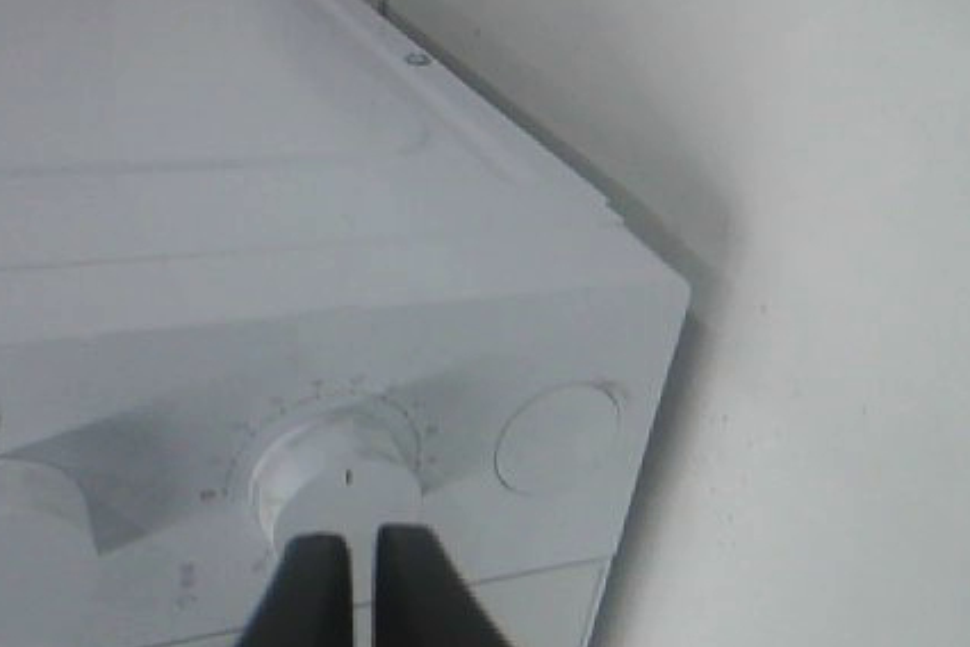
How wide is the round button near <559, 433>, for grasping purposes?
around 3.4 centimeters
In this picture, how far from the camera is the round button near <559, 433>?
around 28.2 centimeters
